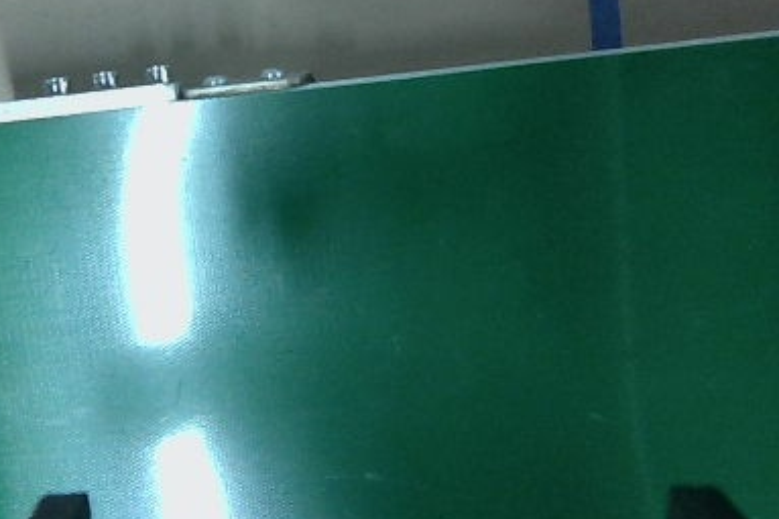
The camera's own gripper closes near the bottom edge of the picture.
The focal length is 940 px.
[request] On which side, left or right, of the fingers is the green conveyor belt seen at <389, 342>?
[reply] Right.
